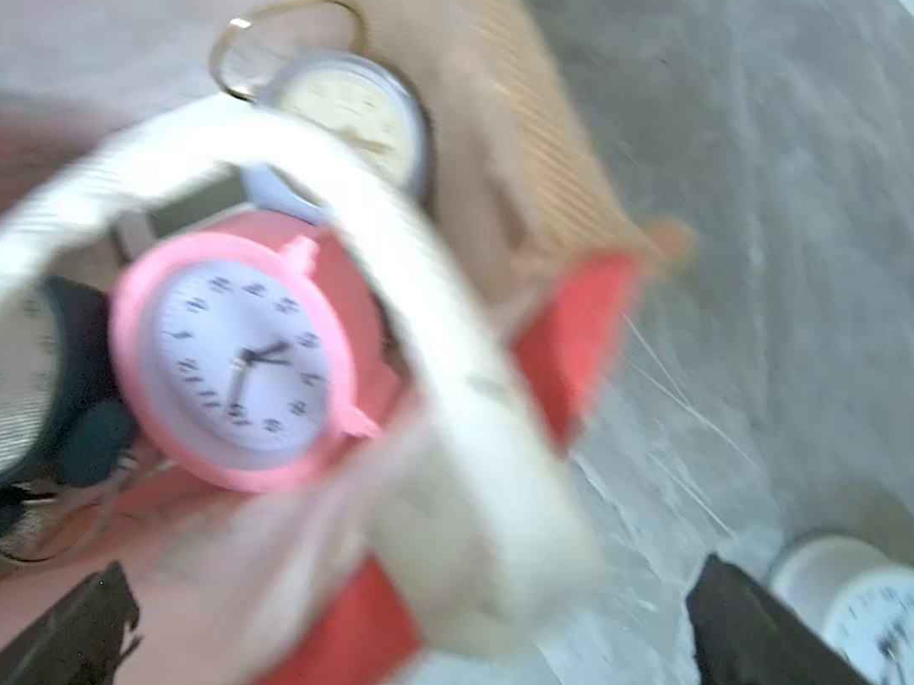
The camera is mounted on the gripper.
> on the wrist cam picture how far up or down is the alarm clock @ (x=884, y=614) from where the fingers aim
Down 193 millimeters.
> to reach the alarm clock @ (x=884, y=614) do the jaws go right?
Yes.
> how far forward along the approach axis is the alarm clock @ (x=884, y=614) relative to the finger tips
Approx. 134 millimeters.
